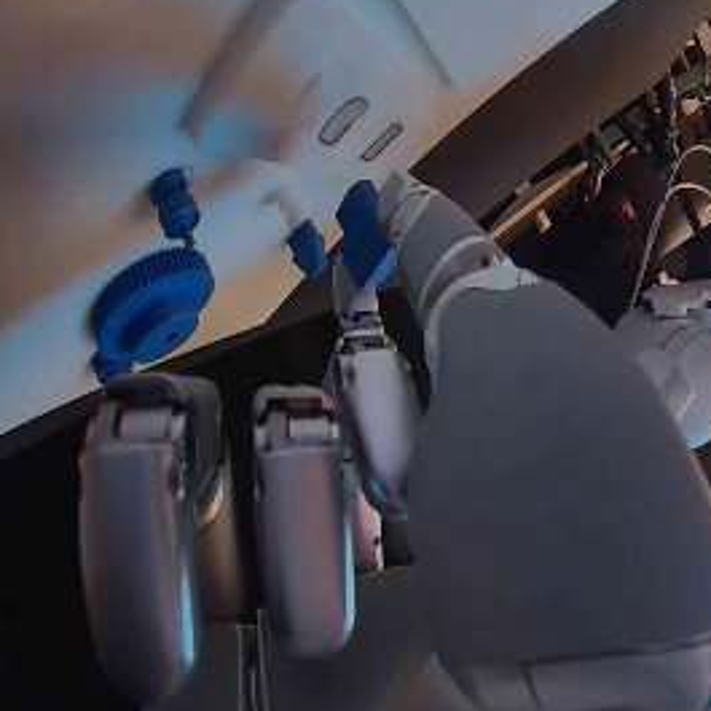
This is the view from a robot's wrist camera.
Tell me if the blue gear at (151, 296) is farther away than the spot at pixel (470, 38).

Yes

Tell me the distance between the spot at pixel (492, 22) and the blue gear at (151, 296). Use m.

~0.174 m

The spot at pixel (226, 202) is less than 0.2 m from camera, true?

Yes

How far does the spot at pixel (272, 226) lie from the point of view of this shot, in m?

~0.197 m

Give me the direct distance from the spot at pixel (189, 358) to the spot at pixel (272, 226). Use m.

~0.182 m

